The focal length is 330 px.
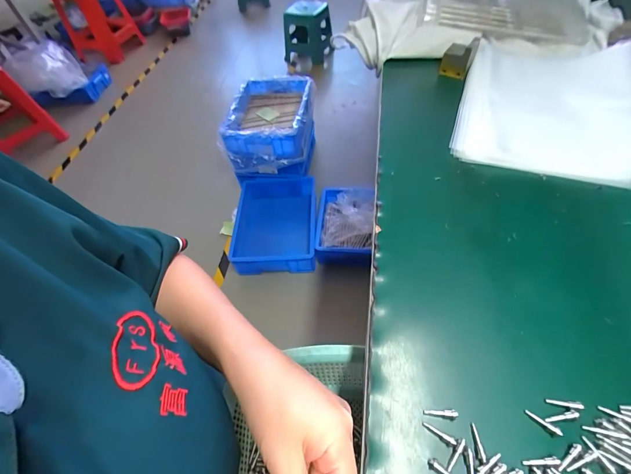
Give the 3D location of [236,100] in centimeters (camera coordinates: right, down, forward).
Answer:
(-30.6, -52.5, 126.5)

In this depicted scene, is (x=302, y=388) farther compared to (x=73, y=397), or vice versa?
(x=302, y=388)

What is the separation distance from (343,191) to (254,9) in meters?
1.523

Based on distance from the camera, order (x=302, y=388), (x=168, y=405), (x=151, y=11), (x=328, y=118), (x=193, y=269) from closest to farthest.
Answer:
(x=168, y=405) → (x=302, y=388) → (x=193, y=269) → (x=328, y=118) → (x=151, y=11)

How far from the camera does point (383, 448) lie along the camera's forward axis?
0.245 metres

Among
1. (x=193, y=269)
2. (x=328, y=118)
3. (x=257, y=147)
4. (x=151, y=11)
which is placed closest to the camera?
(x=193, y=269)

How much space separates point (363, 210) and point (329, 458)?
3.325 ft

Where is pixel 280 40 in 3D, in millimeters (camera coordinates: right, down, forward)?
(-211, -1201, 2003)

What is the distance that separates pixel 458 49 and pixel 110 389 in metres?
0.602

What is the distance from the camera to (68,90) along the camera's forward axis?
5.388ft

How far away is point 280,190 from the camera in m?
1.337

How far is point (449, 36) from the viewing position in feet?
1.806

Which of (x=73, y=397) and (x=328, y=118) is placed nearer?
(x=73, y=397)

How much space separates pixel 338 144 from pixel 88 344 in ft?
5.625

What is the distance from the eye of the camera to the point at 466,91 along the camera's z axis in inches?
19.88

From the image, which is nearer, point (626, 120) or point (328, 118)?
point (626, 120)

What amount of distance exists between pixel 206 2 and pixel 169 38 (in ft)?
1.525

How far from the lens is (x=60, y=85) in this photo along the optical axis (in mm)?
1624

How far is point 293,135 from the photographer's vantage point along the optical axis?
3.809 feet

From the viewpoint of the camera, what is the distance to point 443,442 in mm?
247

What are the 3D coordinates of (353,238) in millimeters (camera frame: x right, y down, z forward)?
(133, 5, 1150)

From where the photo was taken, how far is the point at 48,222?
184 mm
